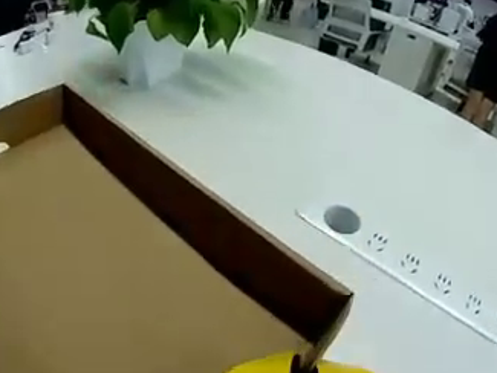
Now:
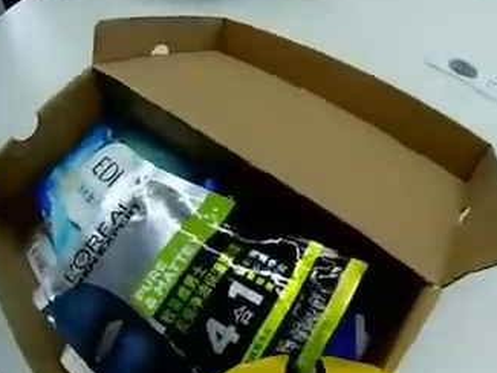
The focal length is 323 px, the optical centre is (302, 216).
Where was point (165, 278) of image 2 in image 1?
out of view
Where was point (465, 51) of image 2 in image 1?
[354, 194]
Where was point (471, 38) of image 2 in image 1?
[371, 176]
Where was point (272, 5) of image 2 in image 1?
[156, 124]
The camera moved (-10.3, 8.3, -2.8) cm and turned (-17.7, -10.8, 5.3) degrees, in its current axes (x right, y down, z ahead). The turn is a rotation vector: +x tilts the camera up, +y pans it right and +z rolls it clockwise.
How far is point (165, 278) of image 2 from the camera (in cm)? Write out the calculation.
Same point in image 1: out of view, so can't triangulate
Depth by eye ≈ 14.7 cm
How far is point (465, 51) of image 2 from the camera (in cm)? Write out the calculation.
Same point in image 1: (354, 194)
Lens distortion: too large to triangulate
Depth by eye ≈ 36.9 cm
